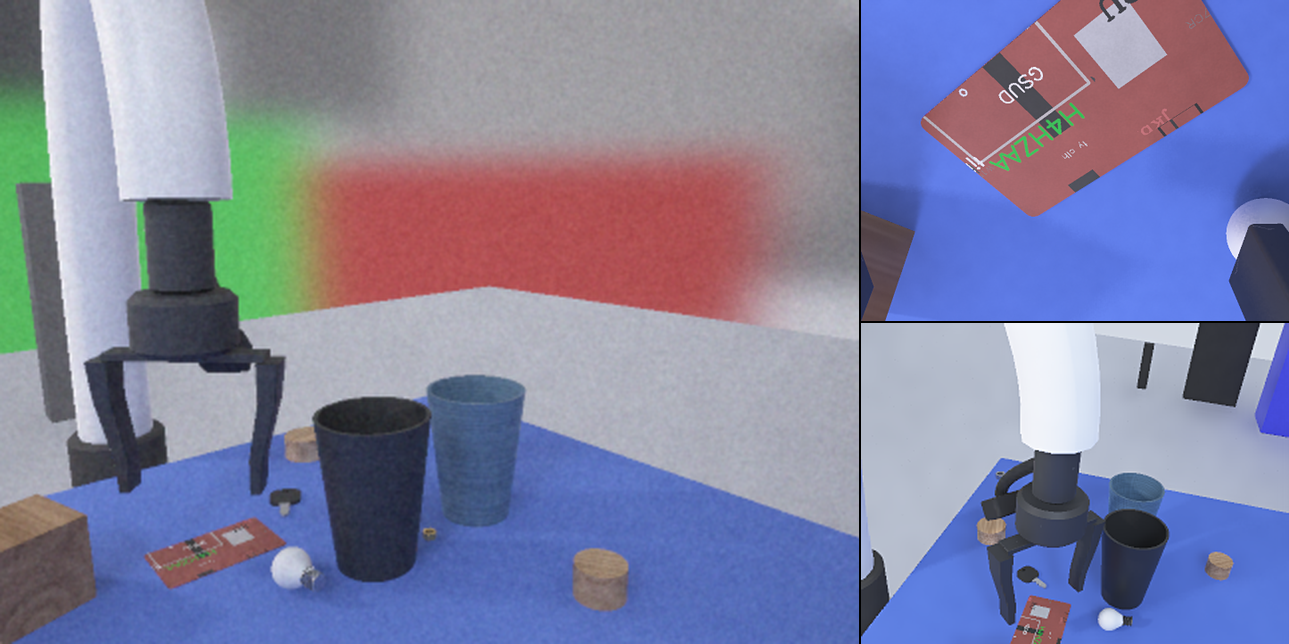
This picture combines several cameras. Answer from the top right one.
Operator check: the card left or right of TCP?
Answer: Right
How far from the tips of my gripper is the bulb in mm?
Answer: ~82 mm
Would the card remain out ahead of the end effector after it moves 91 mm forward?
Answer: No
